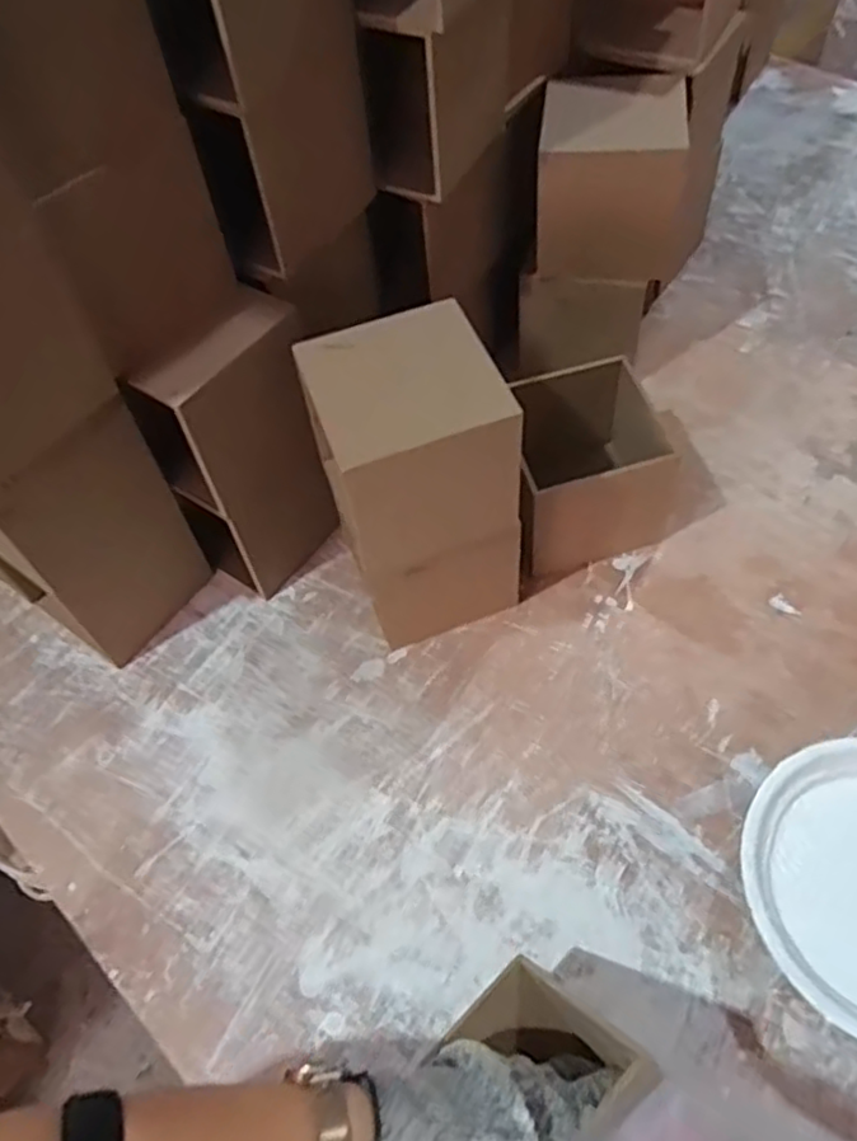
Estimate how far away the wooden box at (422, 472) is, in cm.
55.7
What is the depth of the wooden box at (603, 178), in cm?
64.8
